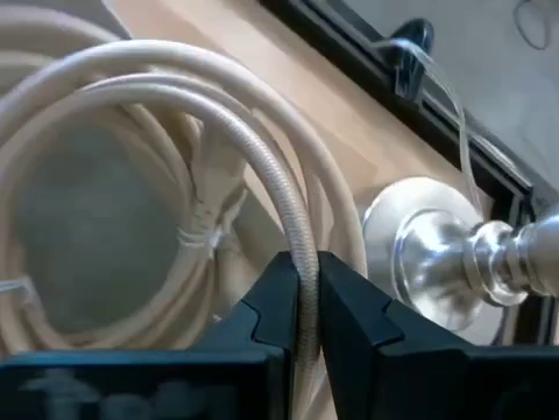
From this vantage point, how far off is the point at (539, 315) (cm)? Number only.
31.1
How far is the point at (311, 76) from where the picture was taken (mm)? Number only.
292
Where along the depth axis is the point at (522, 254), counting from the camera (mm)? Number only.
186
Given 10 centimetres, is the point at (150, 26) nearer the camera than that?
no
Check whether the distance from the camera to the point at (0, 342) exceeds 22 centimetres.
no
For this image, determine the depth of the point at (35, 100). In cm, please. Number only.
11.9
